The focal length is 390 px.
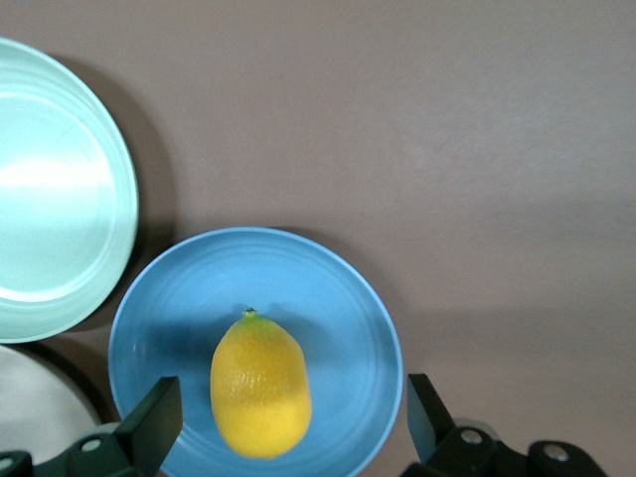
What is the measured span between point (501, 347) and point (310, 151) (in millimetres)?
187

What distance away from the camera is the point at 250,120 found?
255mm

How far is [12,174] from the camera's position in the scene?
0.856 feet

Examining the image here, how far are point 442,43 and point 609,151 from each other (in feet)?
0.417

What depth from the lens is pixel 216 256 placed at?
0.832ft

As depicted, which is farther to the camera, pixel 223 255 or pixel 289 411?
pixel 223 255

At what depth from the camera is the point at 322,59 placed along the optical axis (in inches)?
9.76

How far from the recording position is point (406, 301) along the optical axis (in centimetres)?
26.4

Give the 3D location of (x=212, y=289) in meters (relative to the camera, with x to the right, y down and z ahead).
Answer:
(-0.074, 0.034, 0.262)

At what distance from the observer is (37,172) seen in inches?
10.23

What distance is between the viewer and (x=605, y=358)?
0.260 meters

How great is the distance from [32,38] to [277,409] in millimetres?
291

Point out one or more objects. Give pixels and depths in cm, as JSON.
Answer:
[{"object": "beige plate", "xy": [35, 417], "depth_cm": 28.0}, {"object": "mint green plate", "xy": [61, 188], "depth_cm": 26.0}, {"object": "lemon", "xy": [259, 386], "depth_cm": 21.1}, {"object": "blue plate", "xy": [328, 298], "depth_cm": 25.5}]

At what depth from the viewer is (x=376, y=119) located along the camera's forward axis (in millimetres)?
250

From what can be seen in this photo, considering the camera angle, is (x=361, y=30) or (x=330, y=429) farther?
(x=330, y=429)

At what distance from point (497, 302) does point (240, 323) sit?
0.560 feet

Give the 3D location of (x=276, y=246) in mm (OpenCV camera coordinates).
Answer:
(-28, 4, 247)

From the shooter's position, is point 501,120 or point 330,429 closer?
point 501,120
